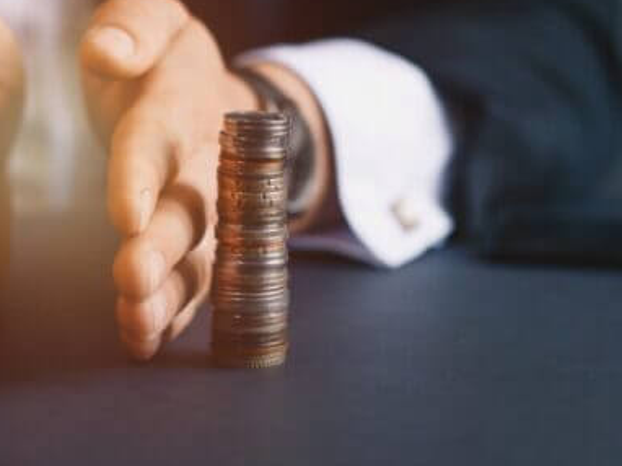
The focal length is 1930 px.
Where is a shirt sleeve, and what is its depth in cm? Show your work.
Pixel: (376, 149)
Edges: (341, 39), (411, 259)
Apparent size = √((411 - 341)² + (259 - 39)²) = 231 px
True size ≈ 9.8 cm
Distance = focal length · true size / apparent size = 1930 · 9.8 / 231 = 81.9 cm
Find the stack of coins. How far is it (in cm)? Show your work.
Pixel: (251, 241)
Edges: (248, 365), (254, 111)
Apparent size = √((254 - 248)² + (365 - 111)²) = 254 px
True size ≈ 7.8 cm
Distance = focal length · true size / apparent size = 1930 · 7.8 / 254 = 59.3 cm
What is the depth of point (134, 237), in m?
0.59
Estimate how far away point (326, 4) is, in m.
1.10
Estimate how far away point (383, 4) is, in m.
1.04
